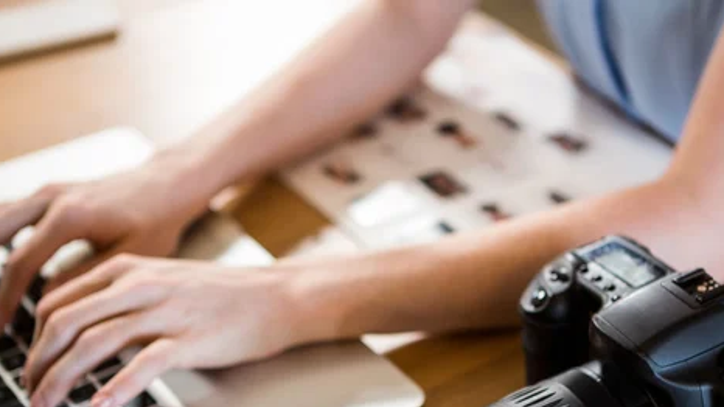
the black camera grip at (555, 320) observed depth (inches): 31.9
